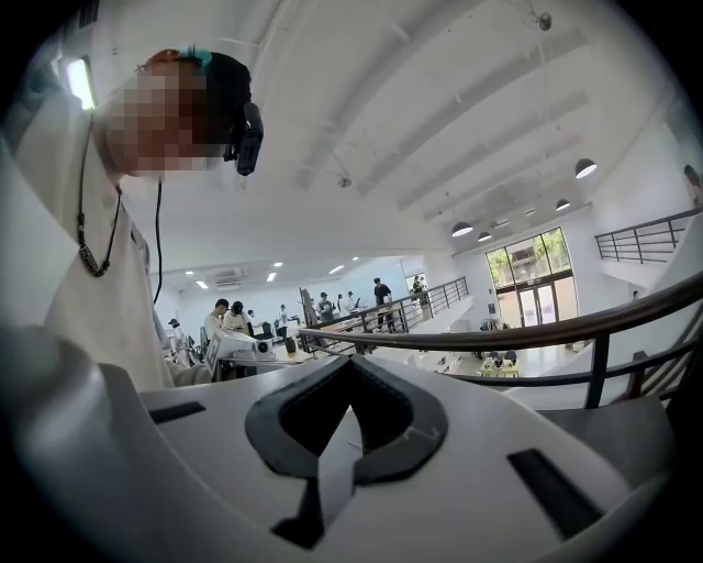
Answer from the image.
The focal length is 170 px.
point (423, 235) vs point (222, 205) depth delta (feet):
9.4
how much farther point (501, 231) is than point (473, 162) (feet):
6.4
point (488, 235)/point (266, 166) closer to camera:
point (266, 166)
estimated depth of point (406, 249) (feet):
14.5
